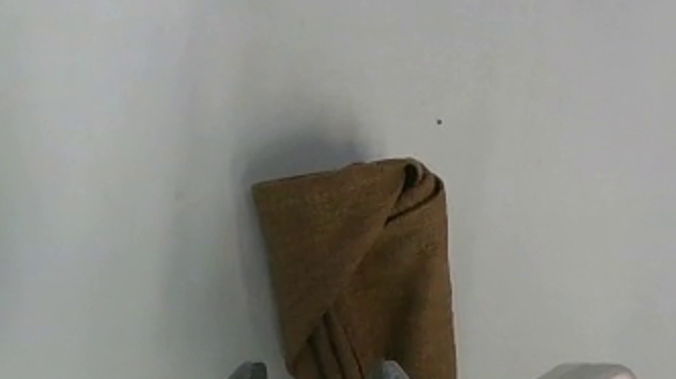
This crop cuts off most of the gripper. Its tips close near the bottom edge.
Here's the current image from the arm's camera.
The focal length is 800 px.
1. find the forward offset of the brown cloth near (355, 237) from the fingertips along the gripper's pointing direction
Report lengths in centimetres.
About 12.2cm.
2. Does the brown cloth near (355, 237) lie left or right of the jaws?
It's right for the brown cloth near (355, 237).
